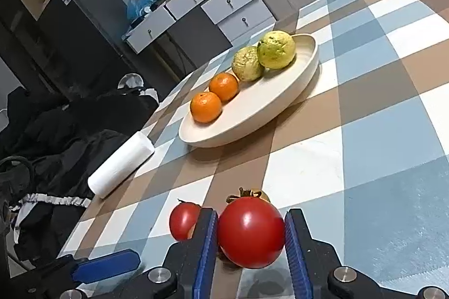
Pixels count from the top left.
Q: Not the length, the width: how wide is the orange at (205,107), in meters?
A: 0.04 meters
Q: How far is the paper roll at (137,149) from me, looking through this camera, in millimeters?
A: 472 millimeters
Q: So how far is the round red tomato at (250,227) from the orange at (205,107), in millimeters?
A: 299 millimeters
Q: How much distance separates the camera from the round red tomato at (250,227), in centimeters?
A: 12 centimeters
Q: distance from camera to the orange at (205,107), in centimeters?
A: 40 centimeters
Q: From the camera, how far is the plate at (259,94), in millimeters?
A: 387 millimeters
